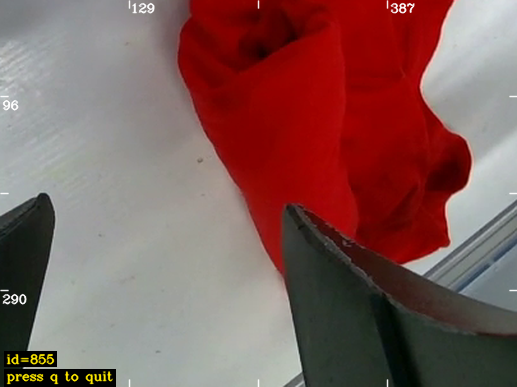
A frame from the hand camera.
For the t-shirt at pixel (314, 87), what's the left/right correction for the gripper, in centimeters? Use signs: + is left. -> -5.9
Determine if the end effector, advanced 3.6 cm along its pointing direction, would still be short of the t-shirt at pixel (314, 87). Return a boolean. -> true
